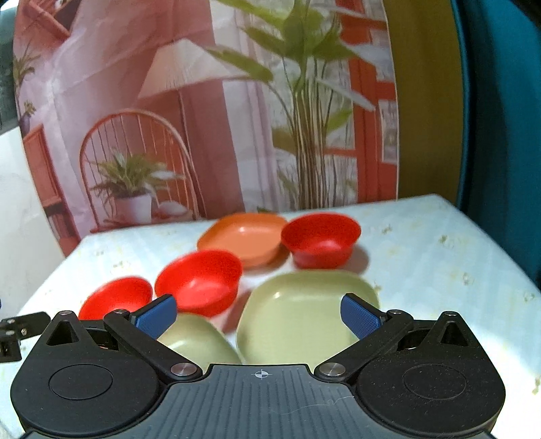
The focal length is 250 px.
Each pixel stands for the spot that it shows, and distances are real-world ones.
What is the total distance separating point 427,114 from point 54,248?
1550mm

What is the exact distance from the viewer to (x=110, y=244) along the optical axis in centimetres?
56.3

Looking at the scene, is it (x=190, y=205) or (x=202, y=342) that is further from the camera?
(x=190, y=205)

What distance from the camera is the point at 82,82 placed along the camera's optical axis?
1.651 ft

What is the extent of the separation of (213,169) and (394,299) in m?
0.511

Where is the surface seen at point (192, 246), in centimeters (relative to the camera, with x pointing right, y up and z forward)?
(-13.3, -1.9, 49.2)

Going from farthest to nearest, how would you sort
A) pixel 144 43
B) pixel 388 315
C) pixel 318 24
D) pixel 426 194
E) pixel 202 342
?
pixel 426 194
pixel 144 43
pixel 318 24
pixel 202 342
pixel 388 315

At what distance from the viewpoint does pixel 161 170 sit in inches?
24.95

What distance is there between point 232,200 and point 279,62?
37.0cm

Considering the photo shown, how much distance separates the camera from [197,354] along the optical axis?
254 mm

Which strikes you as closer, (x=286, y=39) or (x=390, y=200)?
(x=286, y=39)

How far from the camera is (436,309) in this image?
25.0 cm

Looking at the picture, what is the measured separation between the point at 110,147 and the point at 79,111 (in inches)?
7.03

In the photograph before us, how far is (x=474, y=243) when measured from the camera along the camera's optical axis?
33.4cm

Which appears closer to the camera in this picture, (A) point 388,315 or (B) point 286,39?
(A) point 388,315

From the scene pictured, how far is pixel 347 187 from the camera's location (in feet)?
1.908

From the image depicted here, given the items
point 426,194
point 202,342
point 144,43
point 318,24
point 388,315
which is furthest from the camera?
point 426,194

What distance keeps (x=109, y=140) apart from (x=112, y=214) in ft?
0.807

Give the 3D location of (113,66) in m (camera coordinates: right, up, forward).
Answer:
(-0.397, 0.464, 0.481)

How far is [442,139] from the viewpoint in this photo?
52.3cm

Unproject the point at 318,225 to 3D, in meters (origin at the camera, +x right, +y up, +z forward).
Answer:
(0.098, 0.019, 0.415)

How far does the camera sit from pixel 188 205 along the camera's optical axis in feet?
2.243

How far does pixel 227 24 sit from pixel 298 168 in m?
0.399
